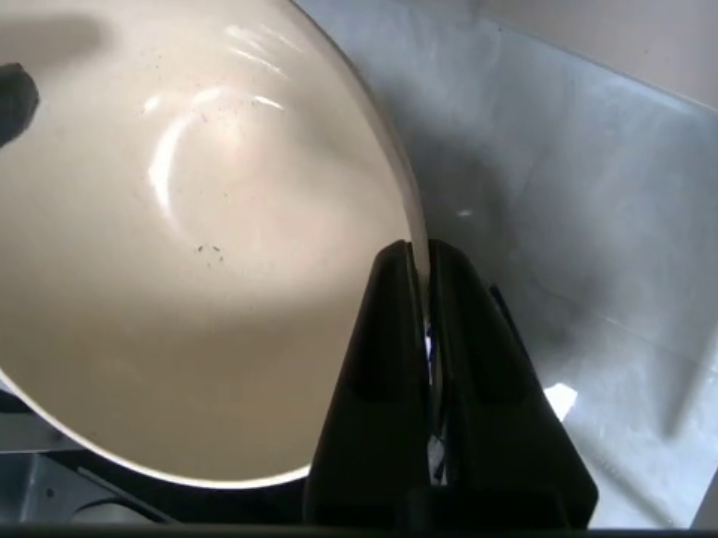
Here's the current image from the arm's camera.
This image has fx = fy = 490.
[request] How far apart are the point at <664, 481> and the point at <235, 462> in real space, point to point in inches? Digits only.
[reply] 26.2
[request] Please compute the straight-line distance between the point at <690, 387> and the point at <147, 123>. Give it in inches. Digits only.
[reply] 25.8
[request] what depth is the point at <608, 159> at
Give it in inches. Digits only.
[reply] 22.1
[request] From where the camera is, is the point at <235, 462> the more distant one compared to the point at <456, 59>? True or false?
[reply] False.
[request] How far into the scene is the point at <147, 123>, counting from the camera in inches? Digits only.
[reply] 6.7
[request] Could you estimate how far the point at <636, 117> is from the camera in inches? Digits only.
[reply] 21.4
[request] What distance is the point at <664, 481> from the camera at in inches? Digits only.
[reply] 23.9
